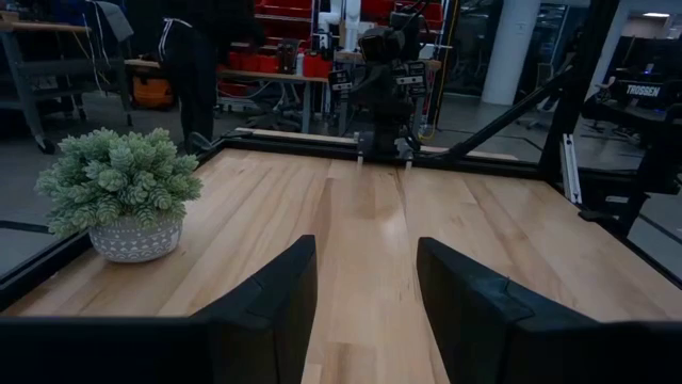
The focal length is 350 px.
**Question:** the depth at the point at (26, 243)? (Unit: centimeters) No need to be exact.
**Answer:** 185cm

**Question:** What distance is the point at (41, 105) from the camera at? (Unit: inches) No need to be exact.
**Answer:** 135in

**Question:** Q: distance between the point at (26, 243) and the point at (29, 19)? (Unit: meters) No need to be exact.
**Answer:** 2.24m

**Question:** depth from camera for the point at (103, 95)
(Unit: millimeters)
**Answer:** 4636mm

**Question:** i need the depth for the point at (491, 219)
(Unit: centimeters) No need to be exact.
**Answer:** 57cm

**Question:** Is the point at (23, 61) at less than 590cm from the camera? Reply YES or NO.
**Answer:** YES

